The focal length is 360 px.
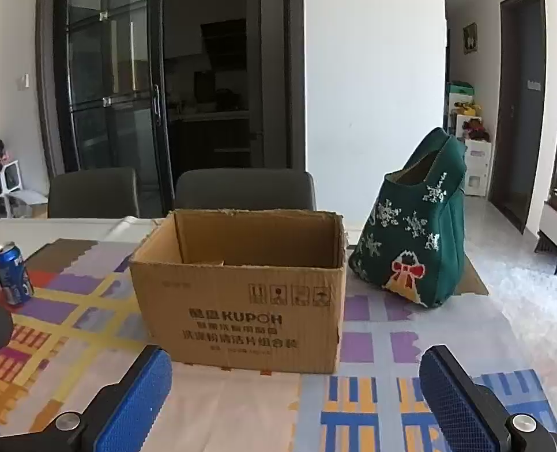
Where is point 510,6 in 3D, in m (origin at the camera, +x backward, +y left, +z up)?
(-2.338, -2.132, 2.136)

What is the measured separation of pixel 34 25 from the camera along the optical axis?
4.933 ft

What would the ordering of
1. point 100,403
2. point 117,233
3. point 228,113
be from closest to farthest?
point 100,403
point 117,233
point 228,113

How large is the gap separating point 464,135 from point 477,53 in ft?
3.363

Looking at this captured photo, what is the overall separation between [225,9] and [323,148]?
234.2 centimetres

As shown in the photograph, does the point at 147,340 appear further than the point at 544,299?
No

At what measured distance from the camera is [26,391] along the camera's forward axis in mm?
345

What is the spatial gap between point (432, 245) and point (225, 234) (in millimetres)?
292

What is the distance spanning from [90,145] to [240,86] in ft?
6.196

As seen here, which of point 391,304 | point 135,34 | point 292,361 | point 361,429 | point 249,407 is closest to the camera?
point 361,429

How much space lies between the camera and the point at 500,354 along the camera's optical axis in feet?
1.265

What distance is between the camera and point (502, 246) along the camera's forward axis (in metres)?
2.295

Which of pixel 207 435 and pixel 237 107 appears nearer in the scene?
pixel 207 435

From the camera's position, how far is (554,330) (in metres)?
1.378

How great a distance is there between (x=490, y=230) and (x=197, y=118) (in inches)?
117.53

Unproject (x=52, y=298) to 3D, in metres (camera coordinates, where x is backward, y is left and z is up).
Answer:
(-0.557, 0.424, -0.128)

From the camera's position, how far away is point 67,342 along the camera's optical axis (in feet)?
1.465

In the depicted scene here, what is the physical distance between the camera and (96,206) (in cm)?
103.6

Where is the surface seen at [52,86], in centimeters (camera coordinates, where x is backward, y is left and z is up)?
(-169.9, 136.0, 85.7)

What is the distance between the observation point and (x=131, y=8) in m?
1.518

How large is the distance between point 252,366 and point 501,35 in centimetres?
366.9

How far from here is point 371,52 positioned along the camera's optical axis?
52.14 inches

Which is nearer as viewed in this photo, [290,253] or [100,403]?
[100,403]
